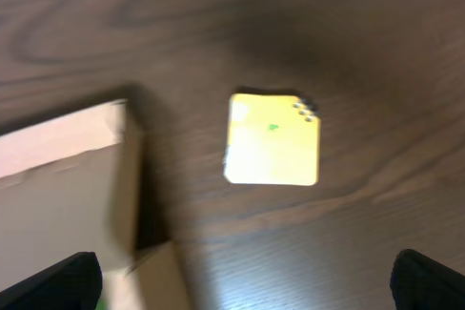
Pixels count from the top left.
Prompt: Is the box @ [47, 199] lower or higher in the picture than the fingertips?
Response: Higher.

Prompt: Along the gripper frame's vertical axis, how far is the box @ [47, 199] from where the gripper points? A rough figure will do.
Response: Down 7 centimeters.

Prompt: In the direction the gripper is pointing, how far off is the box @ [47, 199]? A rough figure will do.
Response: About 15 centimeters.

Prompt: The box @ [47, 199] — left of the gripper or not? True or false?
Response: True.

